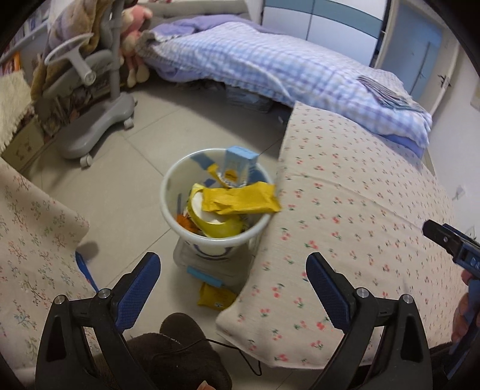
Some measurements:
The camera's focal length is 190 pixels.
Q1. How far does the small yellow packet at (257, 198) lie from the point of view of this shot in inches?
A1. I'd say 11.0 in.

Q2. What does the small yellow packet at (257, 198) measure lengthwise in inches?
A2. Best guess, 4.5 in.

